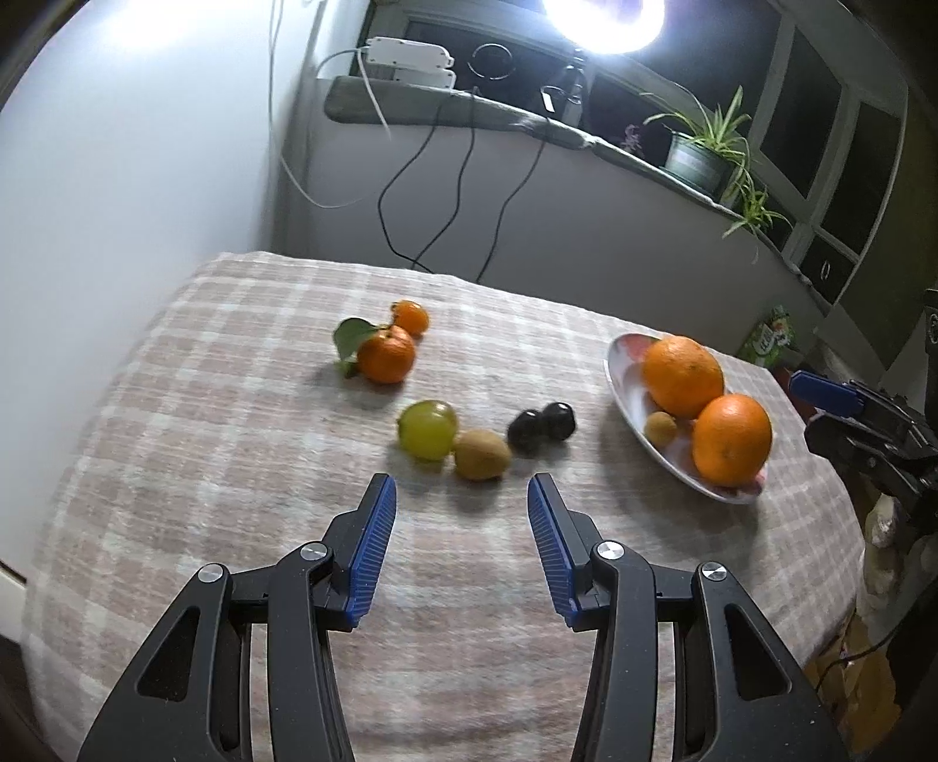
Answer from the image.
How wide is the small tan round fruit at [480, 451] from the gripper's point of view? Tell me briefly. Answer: Best guess: 30 mm.
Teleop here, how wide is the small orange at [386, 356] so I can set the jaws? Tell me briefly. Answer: It's about 37 mm across.
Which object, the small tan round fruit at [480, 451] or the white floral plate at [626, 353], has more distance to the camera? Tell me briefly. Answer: The white floral plate is more distant.
